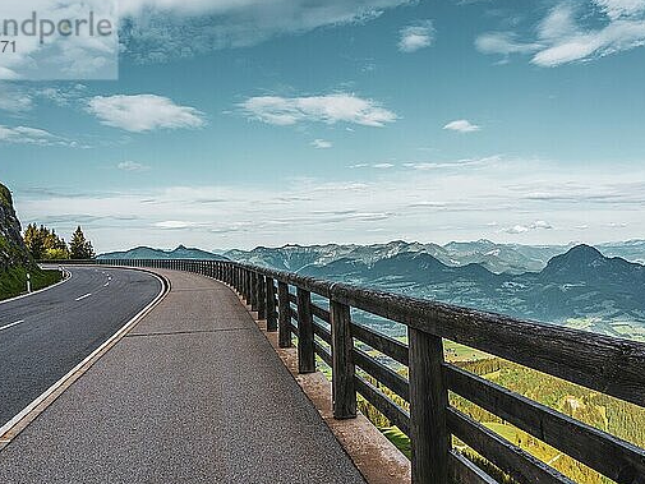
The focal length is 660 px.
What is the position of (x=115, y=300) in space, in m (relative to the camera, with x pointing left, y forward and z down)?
(8.18, 25.97, 2.33)

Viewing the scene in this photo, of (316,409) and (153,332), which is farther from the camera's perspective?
(153,332)

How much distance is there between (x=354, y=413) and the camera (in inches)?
264

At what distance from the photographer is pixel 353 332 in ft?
21.3

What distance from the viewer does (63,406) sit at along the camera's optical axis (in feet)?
24.5

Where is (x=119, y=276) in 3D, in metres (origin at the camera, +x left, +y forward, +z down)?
(15.80, 51.10, 2.69)

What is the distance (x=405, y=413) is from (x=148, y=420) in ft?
10.1

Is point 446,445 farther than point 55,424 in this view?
No

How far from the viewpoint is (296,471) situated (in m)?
5.18

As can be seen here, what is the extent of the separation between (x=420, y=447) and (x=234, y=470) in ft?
5.69

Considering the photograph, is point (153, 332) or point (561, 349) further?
point (153, 332)

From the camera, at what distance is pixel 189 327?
15.6 meters

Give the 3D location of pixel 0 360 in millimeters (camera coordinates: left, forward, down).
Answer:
(5476, 11134, 2022)

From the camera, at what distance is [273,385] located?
8.57 metres

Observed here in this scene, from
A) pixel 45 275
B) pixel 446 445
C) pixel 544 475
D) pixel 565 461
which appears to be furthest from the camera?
pixel 45 275

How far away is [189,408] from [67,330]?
945cm

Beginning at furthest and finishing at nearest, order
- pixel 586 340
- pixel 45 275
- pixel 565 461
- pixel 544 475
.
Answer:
1. pixel 45 275
2. pixel 565 461
3. pixel 544 475
4. pixel 586 340

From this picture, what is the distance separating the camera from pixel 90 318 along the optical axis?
1850 centimetres

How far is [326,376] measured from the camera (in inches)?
357

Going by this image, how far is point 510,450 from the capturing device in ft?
10.9

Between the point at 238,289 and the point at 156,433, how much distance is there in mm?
21468

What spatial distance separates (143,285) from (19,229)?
911 inches

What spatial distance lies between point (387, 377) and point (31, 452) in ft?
10.6
